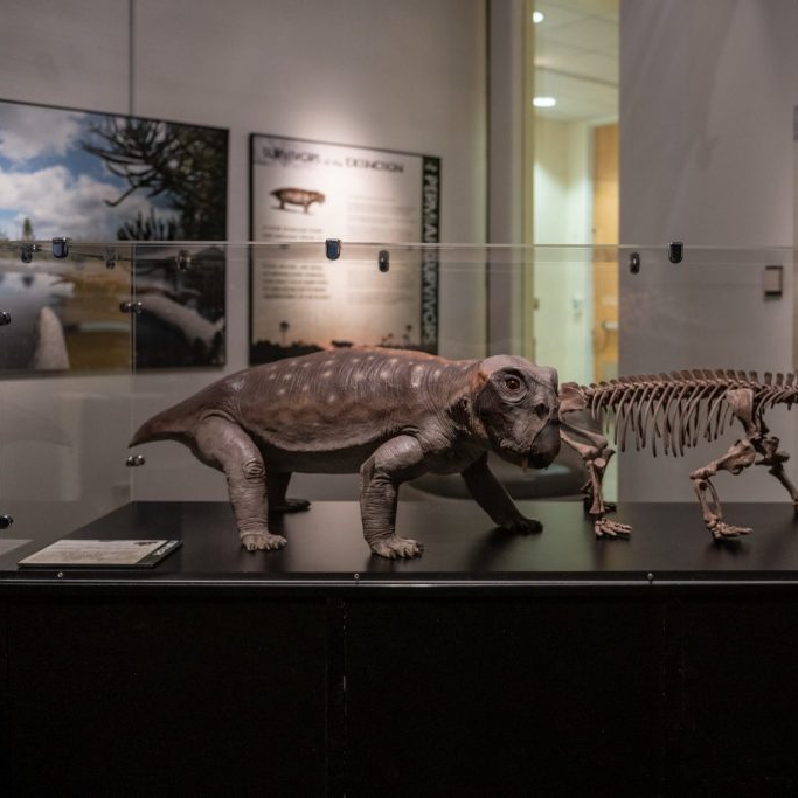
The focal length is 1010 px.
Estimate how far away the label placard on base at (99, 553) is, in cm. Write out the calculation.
Endpoints: (17, 562), (180, 542)
True size: about 39.5 cm
Apparent size = sqrt((180 - 17)^2 + (562 - 542)^2) = 164 px
Depth = focal length * true size / apparent size = 1010 * 39.5 / 164 = 243.3 cm
